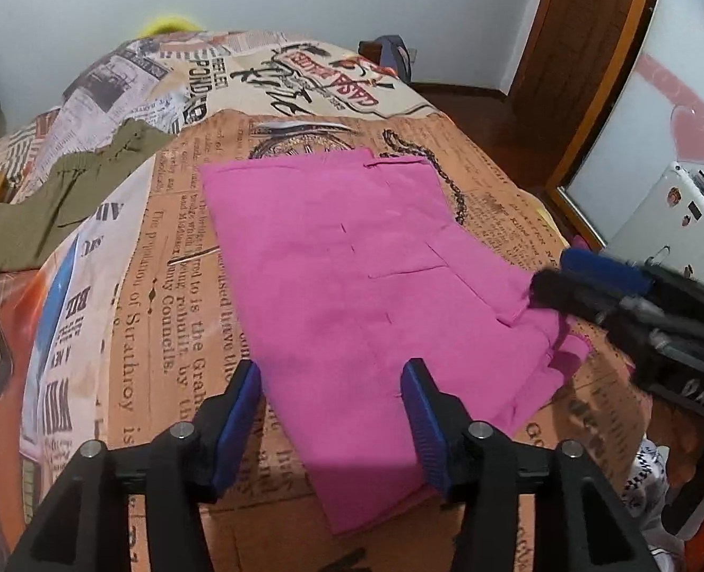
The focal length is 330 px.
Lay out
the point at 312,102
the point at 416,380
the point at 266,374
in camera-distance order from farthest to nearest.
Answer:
the point at 312,102 > the point at 266,374 > the point at 416,380

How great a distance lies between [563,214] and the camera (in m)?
1.23

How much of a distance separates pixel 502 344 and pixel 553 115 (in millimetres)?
2216

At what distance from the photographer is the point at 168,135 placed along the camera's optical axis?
33.8 cm

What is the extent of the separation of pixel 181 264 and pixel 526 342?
20.0 cm

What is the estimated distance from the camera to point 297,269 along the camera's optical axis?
0.509ft

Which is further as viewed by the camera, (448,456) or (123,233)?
(123,233)

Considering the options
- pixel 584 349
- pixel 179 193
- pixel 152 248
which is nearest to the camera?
pixel 584 349

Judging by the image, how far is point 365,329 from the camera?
14.0cm

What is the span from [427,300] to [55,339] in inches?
9.04

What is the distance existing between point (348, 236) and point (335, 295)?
0.04m

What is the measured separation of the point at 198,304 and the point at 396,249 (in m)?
0.11

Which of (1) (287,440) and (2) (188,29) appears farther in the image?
(2) (188,29)

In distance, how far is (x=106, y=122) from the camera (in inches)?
15.79

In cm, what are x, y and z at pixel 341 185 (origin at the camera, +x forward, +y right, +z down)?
(20.8, -0.6, -6.6)

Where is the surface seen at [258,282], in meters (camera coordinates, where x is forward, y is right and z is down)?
(0.149, -0.044, -0.002)

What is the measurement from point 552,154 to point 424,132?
1779 mm

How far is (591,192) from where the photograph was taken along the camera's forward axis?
1.08 m

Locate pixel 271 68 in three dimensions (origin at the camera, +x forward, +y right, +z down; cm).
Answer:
(49.6, -14.4, -40.6)

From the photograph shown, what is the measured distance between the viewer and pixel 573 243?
1134 mm

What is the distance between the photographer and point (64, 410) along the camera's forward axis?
0.373 feet

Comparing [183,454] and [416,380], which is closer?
[183,454]

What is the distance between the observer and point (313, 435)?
0.359ft
